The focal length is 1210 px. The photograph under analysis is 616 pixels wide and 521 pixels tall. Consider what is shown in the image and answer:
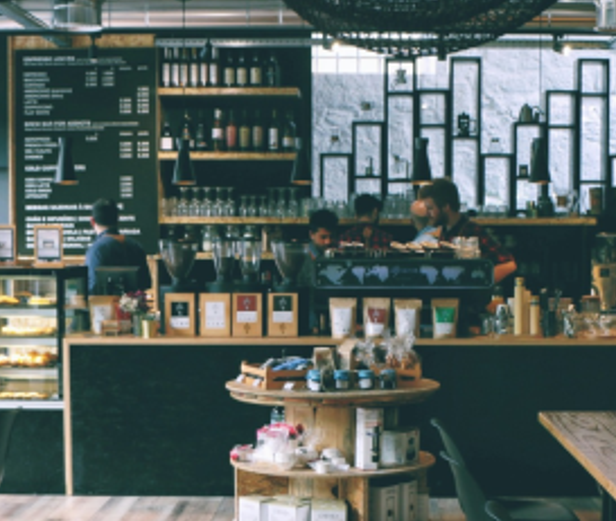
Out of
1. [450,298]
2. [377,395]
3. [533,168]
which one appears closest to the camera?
[377,395]

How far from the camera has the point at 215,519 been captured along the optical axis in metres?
6.52

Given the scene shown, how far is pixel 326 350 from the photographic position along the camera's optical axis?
589 centimetres

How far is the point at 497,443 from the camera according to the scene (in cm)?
692

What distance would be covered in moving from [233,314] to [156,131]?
334 cm

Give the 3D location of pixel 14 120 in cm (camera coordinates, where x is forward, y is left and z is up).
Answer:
(1011, 234, 111)

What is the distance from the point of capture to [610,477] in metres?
3.66

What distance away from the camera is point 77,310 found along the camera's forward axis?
7.22 m

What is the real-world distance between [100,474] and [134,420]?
379 millimetres

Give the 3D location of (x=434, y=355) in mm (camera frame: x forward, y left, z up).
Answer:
(6889, -722, -541)

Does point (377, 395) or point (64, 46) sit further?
point (64, 46)

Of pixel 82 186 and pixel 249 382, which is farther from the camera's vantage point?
pixel 82 186

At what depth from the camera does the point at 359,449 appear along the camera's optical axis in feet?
18.6

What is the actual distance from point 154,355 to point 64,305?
2.43ft

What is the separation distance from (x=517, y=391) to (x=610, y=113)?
4114 mm

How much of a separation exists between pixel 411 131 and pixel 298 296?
364cm

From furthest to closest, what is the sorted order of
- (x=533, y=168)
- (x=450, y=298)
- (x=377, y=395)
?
(x=533, y=168), (x=450, y=298), (x=377, y=395)

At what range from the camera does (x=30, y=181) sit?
10112 mm

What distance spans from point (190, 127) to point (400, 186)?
1.79 m

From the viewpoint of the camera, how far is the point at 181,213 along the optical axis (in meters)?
9.89

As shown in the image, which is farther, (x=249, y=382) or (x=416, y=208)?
(x=416, y=208)

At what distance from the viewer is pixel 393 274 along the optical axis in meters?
6.94

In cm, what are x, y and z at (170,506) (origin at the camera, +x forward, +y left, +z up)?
(686, 78, -139)
